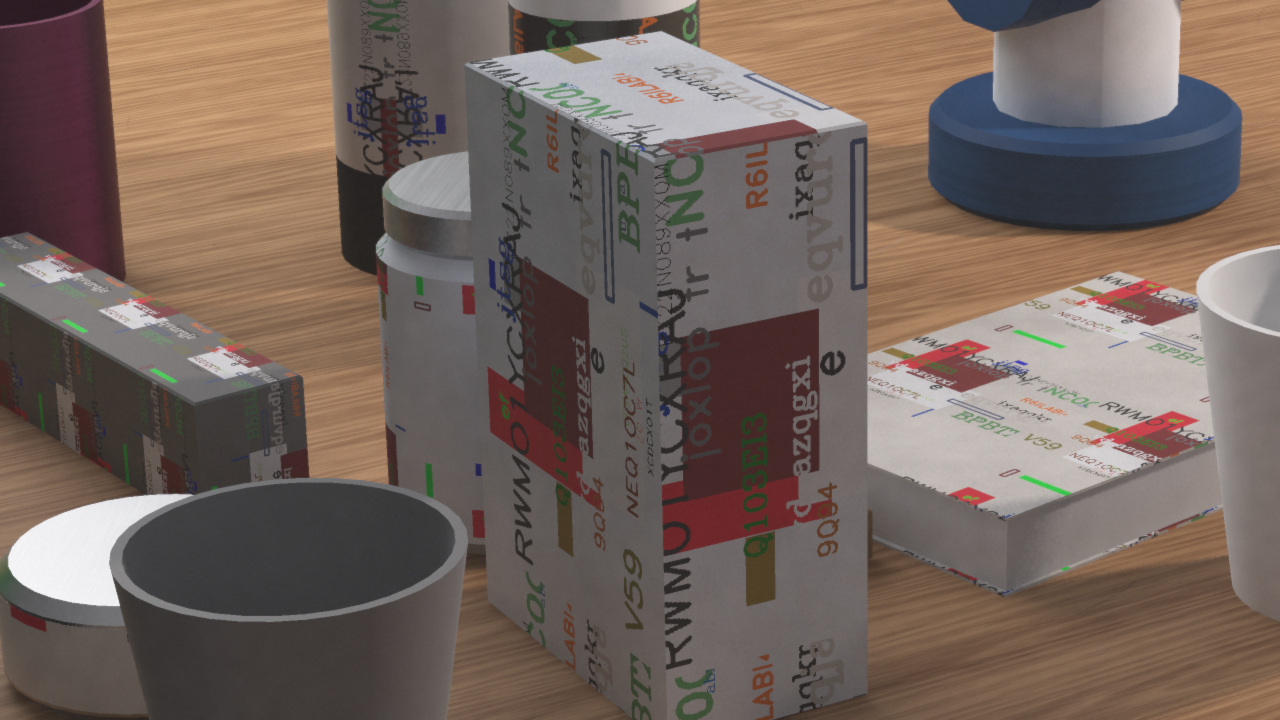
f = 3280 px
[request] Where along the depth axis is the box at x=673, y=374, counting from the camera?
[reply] approximately 82.9 centimetres
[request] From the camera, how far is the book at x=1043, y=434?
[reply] approximately 100.0 centimetres
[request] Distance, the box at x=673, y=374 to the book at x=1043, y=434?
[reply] approximately 20.7 centimetres
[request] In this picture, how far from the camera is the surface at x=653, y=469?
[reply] approximately 84.0 centimetres
